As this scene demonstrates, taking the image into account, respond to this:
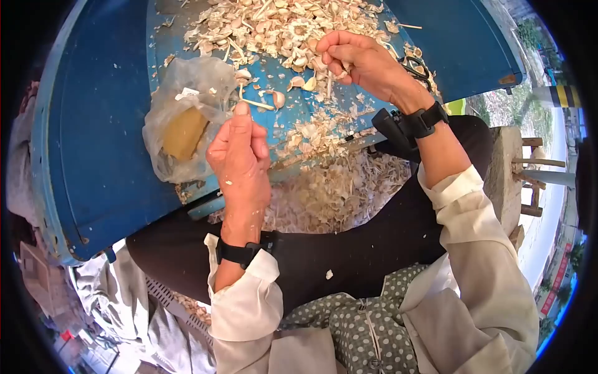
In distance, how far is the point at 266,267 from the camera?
0.677 ft

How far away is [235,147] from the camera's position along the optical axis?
0.17m

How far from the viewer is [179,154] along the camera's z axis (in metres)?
0.25

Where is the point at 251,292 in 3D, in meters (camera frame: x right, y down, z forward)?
(-0.056, 0.125, 0.197)

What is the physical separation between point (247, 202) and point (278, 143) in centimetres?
14.1

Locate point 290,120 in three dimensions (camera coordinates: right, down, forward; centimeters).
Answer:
(-1.4, -10.8, 30.1)

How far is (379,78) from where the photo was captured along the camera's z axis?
0.588ft

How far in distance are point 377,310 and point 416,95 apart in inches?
10.24

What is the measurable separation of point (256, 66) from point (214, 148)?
0.653 feet

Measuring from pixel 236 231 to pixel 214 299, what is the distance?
0.11 meters

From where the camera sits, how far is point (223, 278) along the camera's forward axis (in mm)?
209

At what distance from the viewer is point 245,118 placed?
0.568 feet

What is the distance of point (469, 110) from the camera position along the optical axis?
2.490 feet

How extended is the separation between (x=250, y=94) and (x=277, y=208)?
1.127ft

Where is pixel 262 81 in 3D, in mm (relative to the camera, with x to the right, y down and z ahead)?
(-64, -181, 292)

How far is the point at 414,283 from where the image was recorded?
244 millimetres

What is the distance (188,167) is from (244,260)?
0.560 feet

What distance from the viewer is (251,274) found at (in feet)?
0.65
